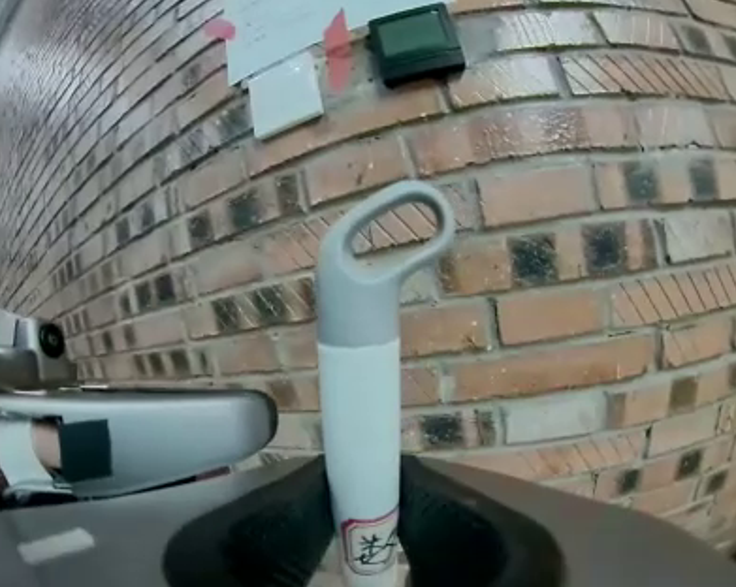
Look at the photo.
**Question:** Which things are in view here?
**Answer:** A white and grey handle with a looped end, dark gripper fingers, a brick-patterned surface, a dark green and black case, pale paper-like pieces with pinkish-red marks, and a silvery-grey device at the left.

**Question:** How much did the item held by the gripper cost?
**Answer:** The photo can't show what it cost.

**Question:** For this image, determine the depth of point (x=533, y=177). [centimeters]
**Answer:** approximately 24.4 cm

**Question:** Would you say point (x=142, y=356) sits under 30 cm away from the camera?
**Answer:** no

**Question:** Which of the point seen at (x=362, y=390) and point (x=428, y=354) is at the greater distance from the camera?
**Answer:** point (x=428, y=354)

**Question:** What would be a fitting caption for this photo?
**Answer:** Gripper holding a looped handle over brick-patterned surface

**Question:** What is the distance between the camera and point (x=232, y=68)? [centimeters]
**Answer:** approximately 31.5 cm

